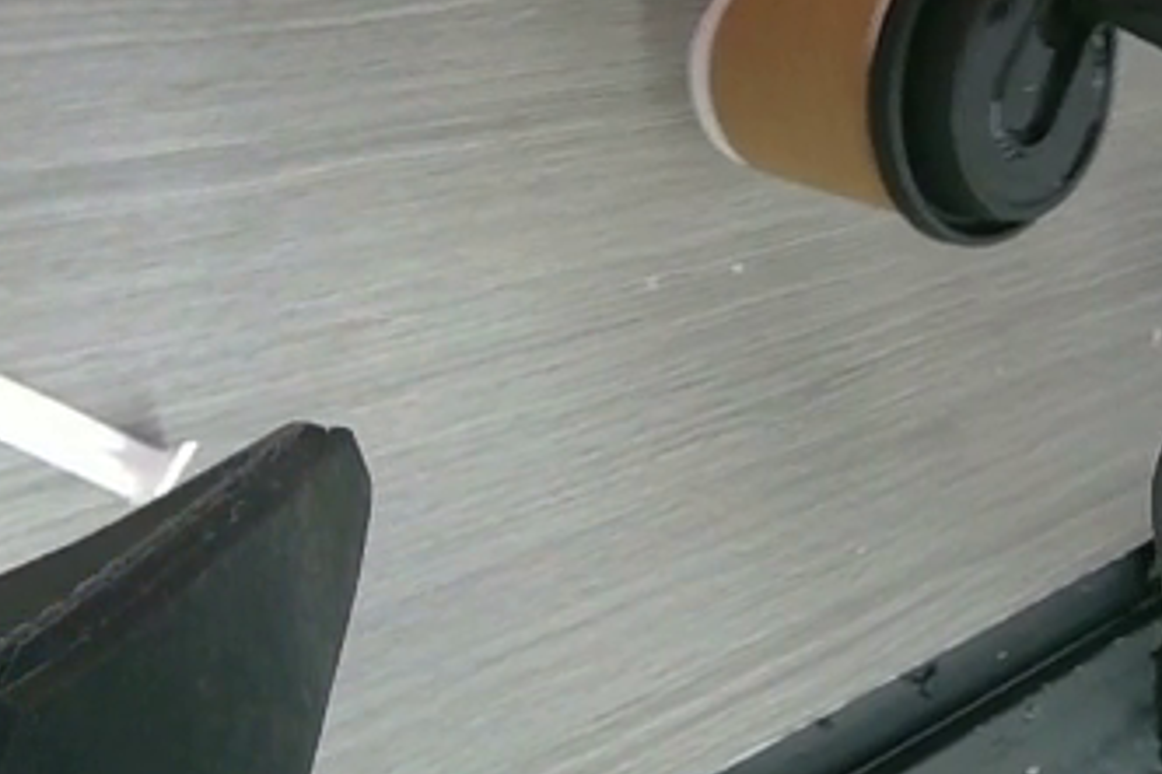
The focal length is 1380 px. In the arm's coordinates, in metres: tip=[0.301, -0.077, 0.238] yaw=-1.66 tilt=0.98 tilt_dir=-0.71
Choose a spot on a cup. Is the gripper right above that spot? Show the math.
Cup: pixel (918, 78)
Spot straight below the gripper: (125, 258)
Offset right in the image ~ 0.162 m
Offset up in the image ~ 0.043 m
Image right, in the arm's axes = (cos(yaw), sin(yaw)) = (cos(-1.66), sin(-1.66)) = (-0.089, -0.996)
Image up, in the arm's axes = (-sin(yaw), cos(yaw)) = (0.996, -0.089)
Move = offset right * image right + offset up * image up = 0.162 * (-0.089, -0.996) + 0.043 * (0.996, -0.089) = (0.028, -0.165) m
Target = tip + move = (0.301, -0.077) + (0.028, -0.165) = (0.329, -0.242) m
Distance to move = sqrt(0.028**2 + (-0.165)**2) = 0.167 m
Lined up (within 0.02 m)? 0.167 >= 0.02, so no
